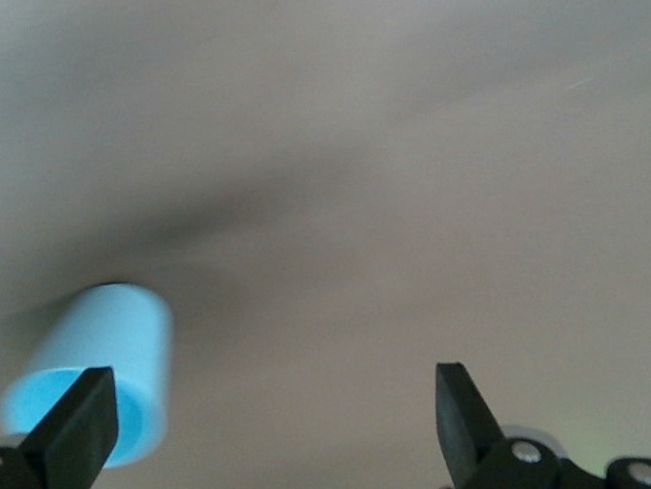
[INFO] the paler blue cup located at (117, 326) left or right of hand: left
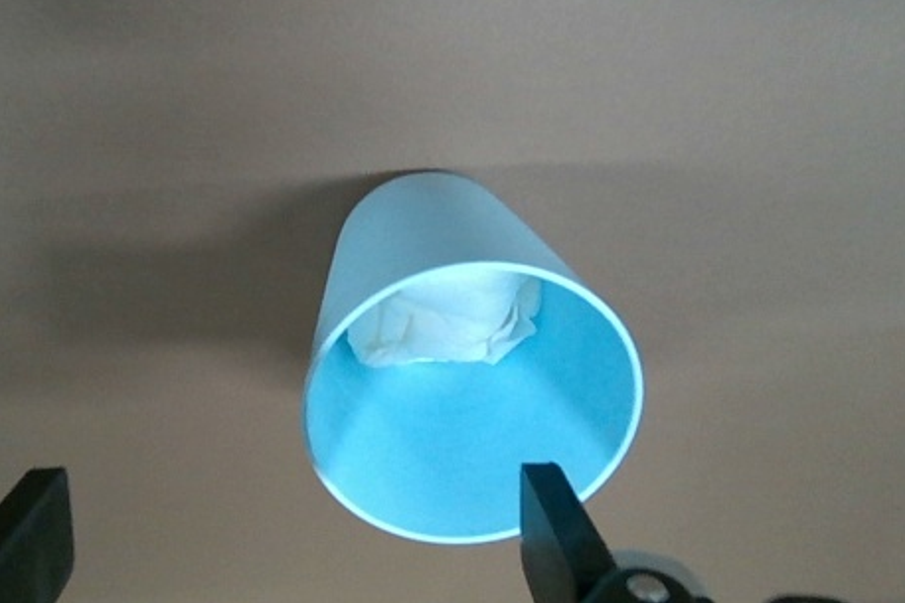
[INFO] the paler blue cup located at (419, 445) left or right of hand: right
